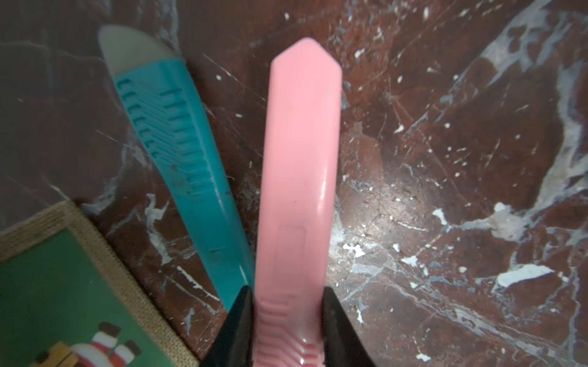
3D distance between the spot at pixel (453, 242) and the pink art knife at (299, 175) (centimeters): 10
Euclidean distance the spot at pixel (251, 295) to the spot at pixel (389, 76) (centimeters): 11
the pink art knife at (299, 175) distance to camera (centimeters): 7
the spot at pixel (453, 242) z distance from camera (centimeters): 11
straight-line distance the spot at pixel (412, 340) to the spot at pixel (117, 13) (centimeters): 23
